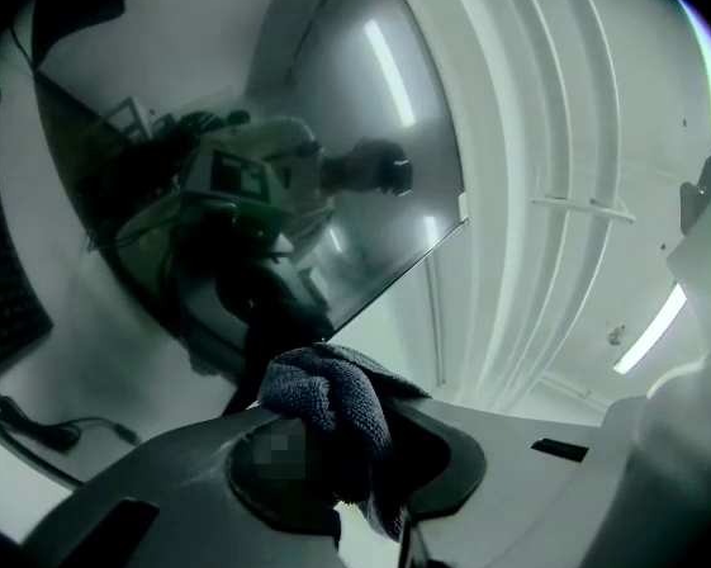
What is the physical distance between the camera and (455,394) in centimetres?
159.3

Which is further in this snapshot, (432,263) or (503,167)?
(432,263)

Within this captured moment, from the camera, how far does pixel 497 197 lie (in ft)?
2.35

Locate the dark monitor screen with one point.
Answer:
(254, 188)

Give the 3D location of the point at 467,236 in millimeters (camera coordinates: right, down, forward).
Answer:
(472, -206, 750)

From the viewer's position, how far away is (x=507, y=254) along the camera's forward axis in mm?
843

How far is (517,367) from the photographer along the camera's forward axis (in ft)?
3.80

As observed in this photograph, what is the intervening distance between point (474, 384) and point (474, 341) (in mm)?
746

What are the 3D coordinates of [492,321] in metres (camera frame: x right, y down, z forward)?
(0.920, 0.238, 1.126)

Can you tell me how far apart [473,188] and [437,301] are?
0.64 metres

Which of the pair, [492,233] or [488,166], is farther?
[492,233]

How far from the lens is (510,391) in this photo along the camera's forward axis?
4.521ft

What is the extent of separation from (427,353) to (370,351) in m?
0.65

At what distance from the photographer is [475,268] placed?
33.44 inches

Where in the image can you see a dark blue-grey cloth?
(330,397)

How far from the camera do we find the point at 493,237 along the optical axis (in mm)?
837

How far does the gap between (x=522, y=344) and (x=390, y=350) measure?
0.98m

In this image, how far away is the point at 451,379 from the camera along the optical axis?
60.97 inches

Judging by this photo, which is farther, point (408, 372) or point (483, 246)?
point (408, 372)
